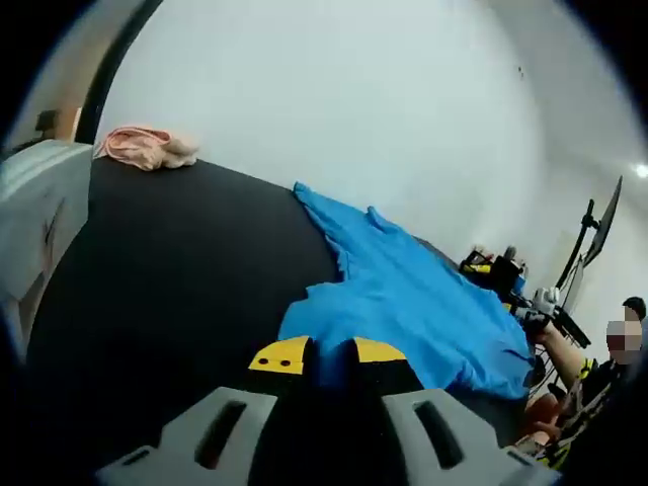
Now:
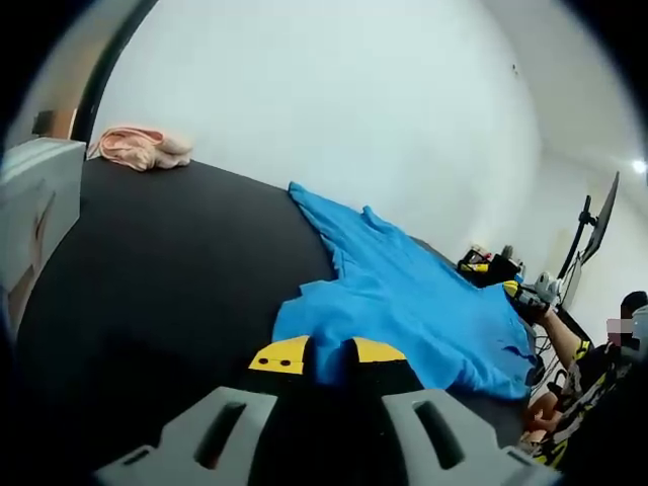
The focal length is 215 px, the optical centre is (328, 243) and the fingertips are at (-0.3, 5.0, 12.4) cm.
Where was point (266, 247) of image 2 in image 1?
[274, 251]
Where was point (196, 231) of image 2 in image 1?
[204, 235]
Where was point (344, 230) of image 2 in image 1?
[348, 231]
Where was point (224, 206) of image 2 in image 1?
[231, 207]
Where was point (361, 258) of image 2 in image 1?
[365, 259]
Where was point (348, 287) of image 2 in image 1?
[353, 288]
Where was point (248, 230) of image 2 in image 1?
[256, 233]
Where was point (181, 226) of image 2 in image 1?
[189, 230]
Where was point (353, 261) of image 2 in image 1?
[357, 262]
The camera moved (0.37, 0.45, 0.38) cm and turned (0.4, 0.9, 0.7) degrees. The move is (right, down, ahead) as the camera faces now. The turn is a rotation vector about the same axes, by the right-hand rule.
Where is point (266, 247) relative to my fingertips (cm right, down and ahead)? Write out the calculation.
In image 1: (274, 251)
Lens distortion: small
Corrected for the turn = (274, 251) rotated by (-0.4, -0.9, -0.7) degrees = (270, 253)
Disparity in y = 253 − 247 = 6 px, too small to triangulate
Depth by eye ≈ 22.0 cm
Right of the camera ≈ -6.5 cm
Down from the camera ≈ 0.4 cm
Offset = (right, down, depth) − fingertips = (-6.5, 0.4, 22.0) − (-0.3, 5.0, 12.4) = (-6.2, -4.6, 9.6) cm
Between the fingers? no
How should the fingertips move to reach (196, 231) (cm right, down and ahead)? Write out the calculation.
In image 1: (204, 235)
Lens distortion: too large to triangulate
Depth by eye ≈ 17.9 cm
Right of the camera ≈ -12.7 cm
Down from the camera ≈ -1.2 cm
Offset = (right, down, depth) − fingertips = (-12.7, -1.2, 17.9) − (-0.3, 5.0, 12.4) = (-12.4, -6.2, 5.5) cm
Between the fingers? no
